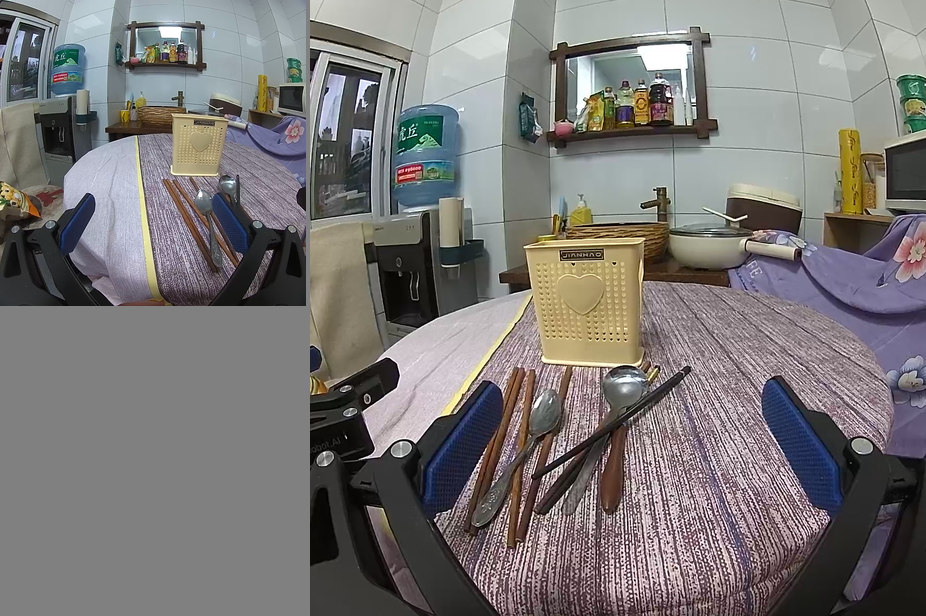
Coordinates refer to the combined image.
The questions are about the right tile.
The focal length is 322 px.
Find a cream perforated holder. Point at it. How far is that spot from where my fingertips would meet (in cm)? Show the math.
Where the fingertips would meet: pixel (636, 377), depth: about 12.9 cm
Cream perforated holder: pixel (585, 303), depth: about 37.6 cm
Forward = object depth - fingertip depth = 37.6 - 12.9 = 24.7 cm
Right of the fingertips: about -5.9 cm
Down from the fingertips: about -2.0 cm
Total distance = sqrt(forward^2 + right^2 + down^2) = sqrt(24.7^2 + (-5.9)^2 + (-2.0)^2) = 25.5 cm
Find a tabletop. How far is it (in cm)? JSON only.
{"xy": [739, 459], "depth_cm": 22.0}
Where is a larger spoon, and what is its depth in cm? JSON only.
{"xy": [621, 389], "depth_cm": 30.1}
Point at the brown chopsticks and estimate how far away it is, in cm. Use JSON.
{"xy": [523, 434], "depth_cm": 25.4}
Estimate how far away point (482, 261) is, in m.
1.167
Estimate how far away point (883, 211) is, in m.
0.850
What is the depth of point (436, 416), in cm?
27.1
